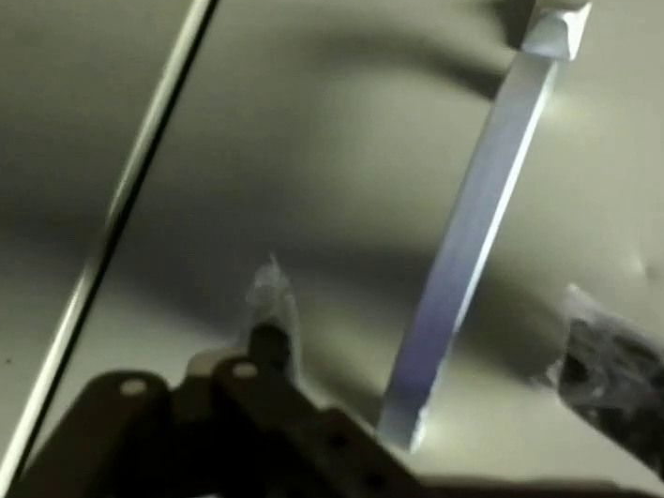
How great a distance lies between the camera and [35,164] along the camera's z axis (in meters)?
0.199

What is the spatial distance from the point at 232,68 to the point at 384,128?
49 millimetres

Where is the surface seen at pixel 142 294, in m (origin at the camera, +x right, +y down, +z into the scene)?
(-0.054, 0.013, 0.192)

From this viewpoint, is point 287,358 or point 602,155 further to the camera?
point 602,155

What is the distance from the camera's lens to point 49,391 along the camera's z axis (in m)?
0.190

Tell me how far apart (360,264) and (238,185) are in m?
0.041

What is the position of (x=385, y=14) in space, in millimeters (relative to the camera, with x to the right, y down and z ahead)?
(15, -65, 193)

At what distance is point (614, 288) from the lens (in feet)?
0.548

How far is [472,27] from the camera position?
0.614 feet

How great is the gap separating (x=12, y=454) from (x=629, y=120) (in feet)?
0.605

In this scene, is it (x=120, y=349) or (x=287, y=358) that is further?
(x=120, y=349)

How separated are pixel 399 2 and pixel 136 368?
125 millimetres

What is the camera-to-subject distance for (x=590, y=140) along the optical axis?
0.573 ft

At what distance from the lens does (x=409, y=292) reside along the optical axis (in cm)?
17.8

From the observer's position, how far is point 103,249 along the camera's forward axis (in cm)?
19.3

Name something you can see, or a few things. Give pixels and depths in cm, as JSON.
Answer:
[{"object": "handle bar", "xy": [481, 180], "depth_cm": 14.3}]

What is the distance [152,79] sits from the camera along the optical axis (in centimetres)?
19.8
